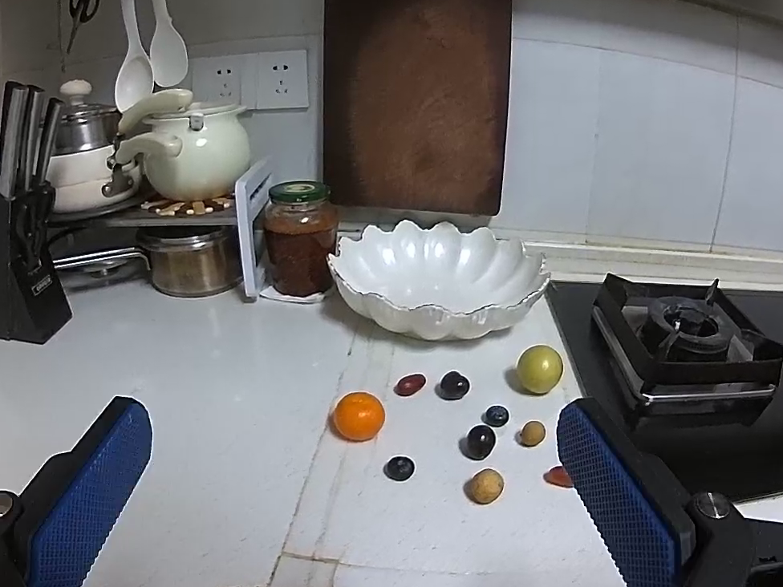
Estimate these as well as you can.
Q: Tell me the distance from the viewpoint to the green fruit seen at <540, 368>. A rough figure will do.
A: 452 mm
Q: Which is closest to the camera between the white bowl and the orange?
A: the orange
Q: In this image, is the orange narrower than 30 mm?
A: no
